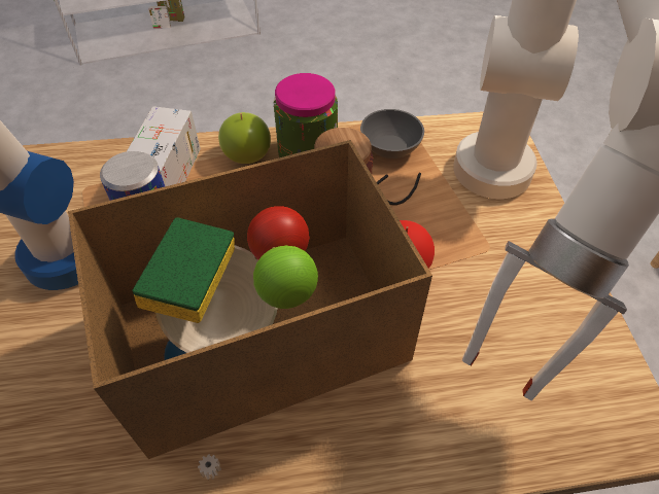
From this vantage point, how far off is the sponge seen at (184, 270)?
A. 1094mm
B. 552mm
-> B
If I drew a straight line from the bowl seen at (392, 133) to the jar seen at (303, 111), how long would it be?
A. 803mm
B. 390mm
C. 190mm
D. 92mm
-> C
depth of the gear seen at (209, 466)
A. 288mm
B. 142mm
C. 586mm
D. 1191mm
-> C
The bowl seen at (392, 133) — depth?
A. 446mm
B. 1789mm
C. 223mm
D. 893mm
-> D
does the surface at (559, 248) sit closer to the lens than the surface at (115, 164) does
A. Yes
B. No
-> A
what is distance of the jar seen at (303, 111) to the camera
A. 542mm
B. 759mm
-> B
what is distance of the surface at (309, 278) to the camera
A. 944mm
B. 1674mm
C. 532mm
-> C
